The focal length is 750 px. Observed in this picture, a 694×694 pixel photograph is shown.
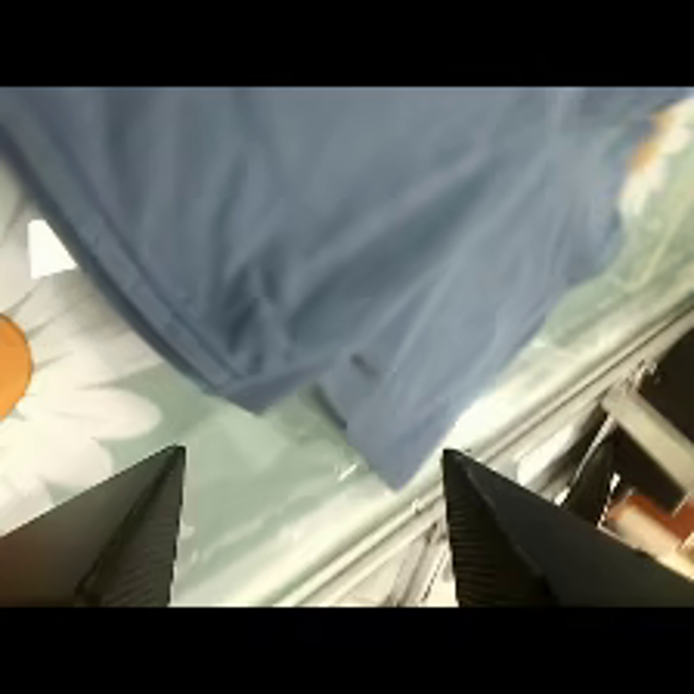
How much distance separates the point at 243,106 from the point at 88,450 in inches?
3.66

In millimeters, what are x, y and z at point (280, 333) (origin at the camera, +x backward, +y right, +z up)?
(-223, -13, 8)

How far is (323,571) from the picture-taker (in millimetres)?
367

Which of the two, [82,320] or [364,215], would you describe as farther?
[364,215]

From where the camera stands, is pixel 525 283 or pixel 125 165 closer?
pixel 125 165

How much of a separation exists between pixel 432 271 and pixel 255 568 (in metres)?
0.14

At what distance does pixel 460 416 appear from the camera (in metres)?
0.38

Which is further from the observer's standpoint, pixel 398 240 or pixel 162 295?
pixel 398 240

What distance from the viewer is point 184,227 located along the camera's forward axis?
17.1 centimetres

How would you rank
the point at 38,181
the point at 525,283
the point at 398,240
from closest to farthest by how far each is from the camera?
1. the point at 38,181
2. the point at 398,240
3. the point at 525,283

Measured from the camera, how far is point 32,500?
0.607ft

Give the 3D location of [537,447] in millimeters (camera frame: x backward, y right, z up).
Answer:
(-516, 148, -62)

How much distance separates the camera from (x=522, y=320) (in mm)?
363

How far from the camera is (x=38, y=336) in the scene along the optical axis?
0.516 ft

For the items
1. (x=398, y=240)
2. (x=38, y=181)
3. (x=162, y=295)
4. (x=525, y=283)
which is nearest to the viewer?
(x=38, y=181)

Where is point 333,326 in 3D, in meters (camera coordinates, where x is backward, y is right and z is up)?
(-0.243, 0.003, 0.010)

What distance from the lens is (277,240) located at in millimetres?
198

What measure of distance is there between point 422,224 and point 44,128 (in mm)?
140

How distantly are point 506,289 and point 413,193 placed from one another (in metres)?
0.11

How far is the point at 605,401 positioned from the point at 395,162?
413 mm

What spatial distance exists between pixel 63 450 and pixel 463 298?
17.5 cm

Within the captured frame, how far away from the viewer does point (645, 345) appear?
575 mm

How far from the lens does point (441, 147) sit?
22.9cm
